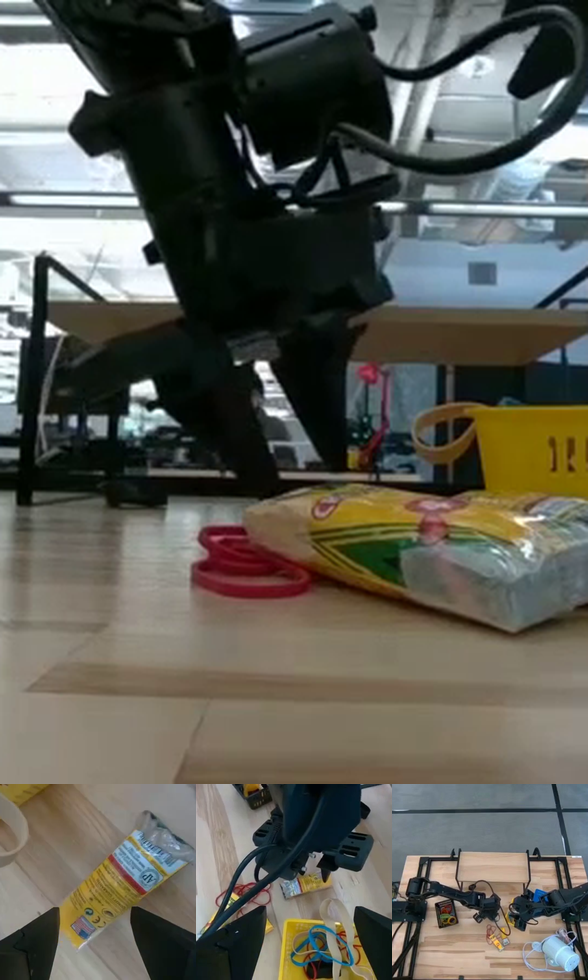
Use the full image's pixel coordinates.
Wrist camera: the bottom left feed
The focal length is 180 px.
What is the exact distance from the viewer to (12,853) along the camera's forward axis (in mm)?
87

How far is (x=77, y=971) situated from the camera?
0.14 meters

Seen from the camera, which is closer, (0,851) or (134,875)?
(134,875)

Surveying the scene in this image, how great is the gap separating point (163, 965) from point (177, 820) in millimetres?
82

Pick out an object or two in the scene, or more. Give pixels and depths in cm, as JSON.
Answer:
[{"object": "yellow packet", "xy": [127, 885], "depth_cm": 10.2}]

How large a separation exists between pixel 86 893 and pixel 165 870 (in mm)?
47

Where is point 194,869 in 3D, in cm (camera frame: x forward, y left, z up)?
(11.2, -5.8, 0.8)

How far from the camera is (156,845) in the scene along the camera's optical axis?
0.10 m

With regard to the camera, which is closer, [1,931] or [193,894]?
[193,894]

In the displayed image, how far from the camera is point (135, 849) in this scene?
0.10 metres

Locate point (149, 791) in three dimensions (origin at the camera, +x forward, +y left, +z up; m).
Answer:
(0.112, -0.031, 0.056)

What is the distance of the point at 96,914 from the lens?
11.1 centimetres

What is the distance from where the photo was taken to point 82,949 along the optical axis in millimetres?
141

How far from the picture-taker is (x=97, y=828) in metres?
0.12

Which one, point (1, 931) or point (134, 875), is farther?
point (1, 931)

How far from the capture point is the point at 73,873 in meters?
0.13

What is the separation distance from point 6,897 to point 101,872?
10.1cm
